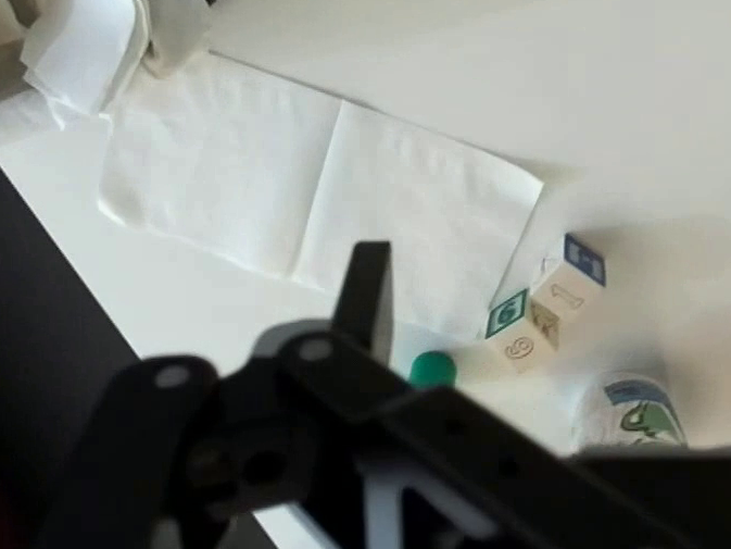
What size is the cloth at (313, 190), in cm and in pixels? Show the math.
True span ≈ 24.2 cm
Endpoints: (113, 119), (509, 260)
Apparent span = √((509 - 113)² + (260 - 119)²) = 420 px
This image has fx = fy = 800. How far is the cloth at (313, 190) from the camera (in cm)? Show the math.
Distance = focal length · true span / apparent span = 800 · 24.2 / 420 = 46.1 cm
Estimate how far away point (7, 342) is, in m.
0.909
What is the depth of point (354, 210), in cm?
46.2
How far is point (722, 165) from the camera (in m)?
0.419
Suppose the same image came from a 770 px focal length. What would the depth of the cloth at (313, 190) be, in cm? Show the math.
Distance = focal length · true span / apparent span = 770 · 24.2 / 420 = 44.4 cm
